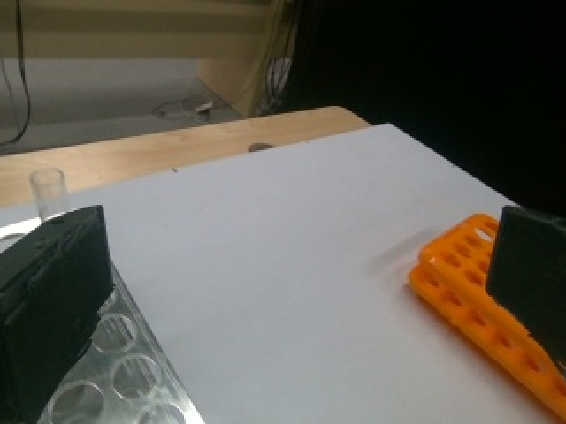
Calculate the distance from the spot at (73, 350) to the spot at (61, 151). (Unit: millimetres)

~396 mm.

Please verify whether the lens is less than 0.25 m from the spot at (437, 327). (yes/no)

No.

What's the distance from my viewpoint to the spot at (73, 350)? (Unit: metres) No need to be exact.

~0.07 m.

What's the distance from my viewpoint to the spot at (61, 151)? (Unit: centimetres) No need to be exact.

~40 cm.

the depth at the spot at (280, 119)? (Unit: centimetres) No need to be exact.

~60 cm.

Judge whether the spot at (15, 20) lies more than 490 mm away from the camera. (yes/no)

Yes.

